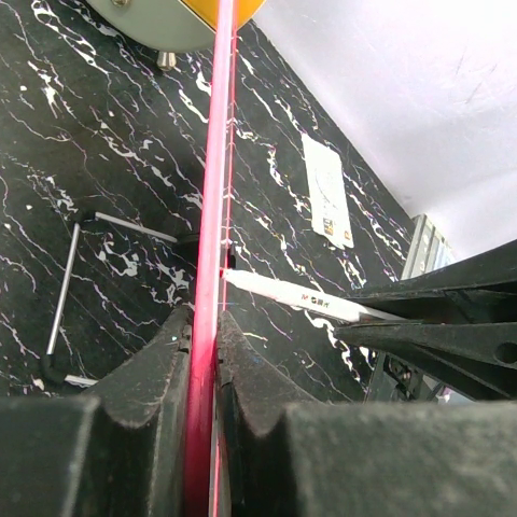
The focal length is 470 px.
(1) If the robot pushed the thin metal rod at pixel (75,228) sideways toward the white marker at pixel (292,295), would it push to the left or right, as seen by the camera?
Solution: Right
(2) Is it untrue that the white marker at pixel (292,295) is not right of the thin metal rod at pixel (75,228)?
Solution: Yes
(3) Were both items moved onto the same ray from the camera without changing their distances, which would be the occluded one, the white marker at pixel (292,295) or the thin metal rod at pixel (75,228)?
Solution: The thin metal rod
